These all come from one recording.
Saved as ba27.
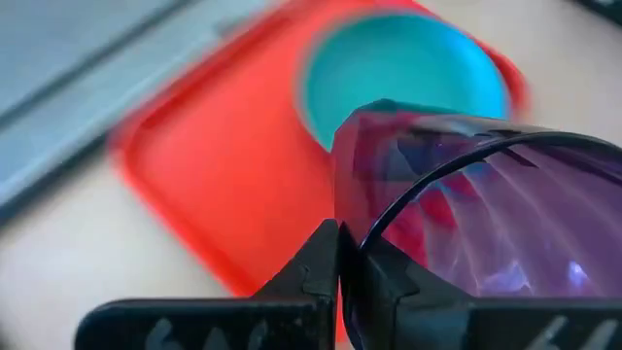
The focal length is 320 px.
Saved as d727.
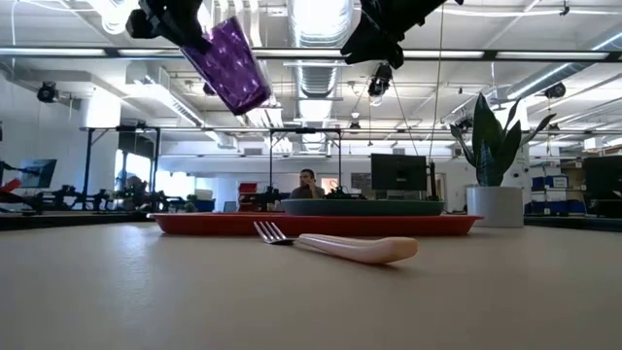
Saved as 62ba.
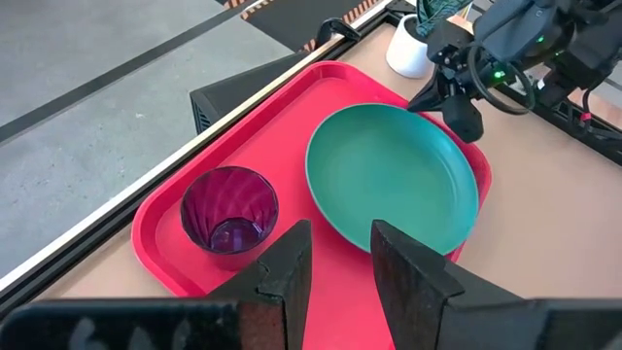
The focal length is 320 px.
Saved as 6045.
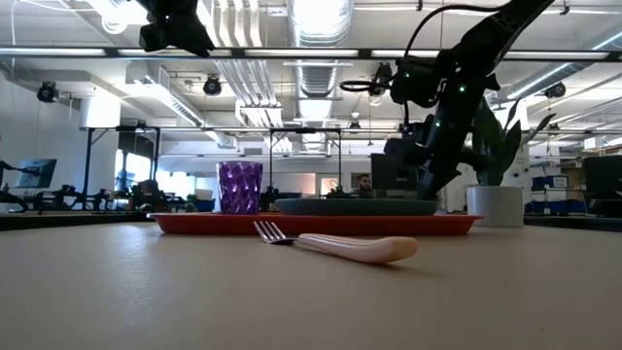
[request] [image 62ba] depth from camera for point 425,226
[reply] approximately 438 millimeters
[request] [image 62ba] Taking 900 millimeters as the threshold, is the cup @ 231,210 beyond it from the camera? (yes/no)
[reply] no
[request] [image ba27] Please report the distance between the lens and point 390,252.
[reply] approximately 79 millimeters
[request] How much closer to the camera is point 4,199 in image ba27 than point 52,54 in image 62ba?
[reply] 1324 millimeters
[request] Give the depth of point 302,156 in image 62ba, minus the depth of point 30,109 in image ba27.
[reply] -965 millimeters
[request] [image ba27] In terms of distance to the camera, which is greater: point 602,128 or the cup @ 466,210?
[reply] point 602,128
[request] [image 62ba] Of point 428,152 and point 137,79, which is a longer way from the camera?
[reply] point 137,79
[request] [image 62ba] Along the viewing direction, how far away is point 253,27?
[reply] approximately 2046 millimeters
